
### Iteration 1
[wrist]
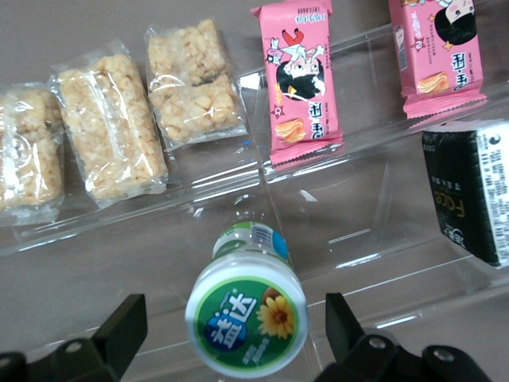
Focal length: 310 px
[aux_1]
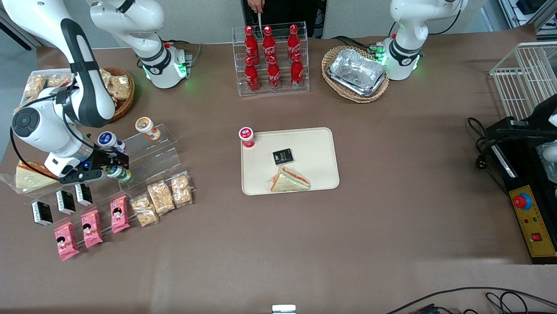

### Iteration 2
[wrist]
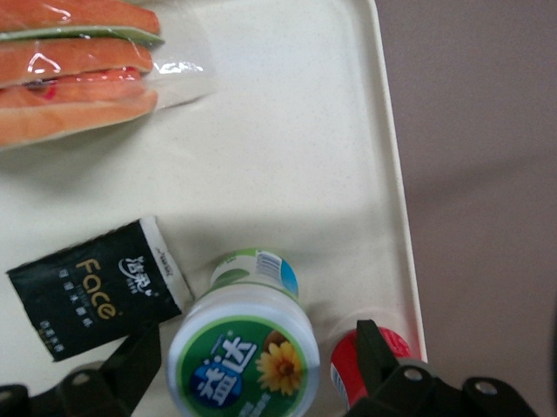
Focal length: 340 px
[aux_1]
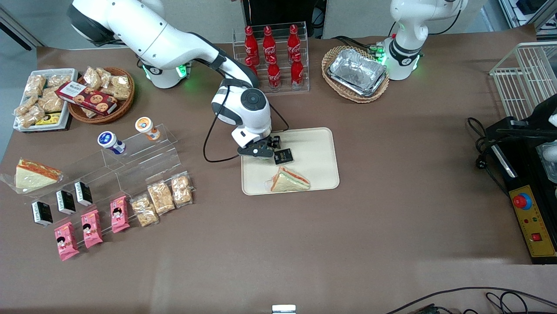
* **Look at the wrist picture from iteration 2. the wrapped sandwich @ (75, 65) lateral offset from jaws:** Left 6.9 cm
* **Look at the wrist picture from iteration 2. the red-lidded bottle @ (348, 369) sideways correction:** Right 4.5 cm
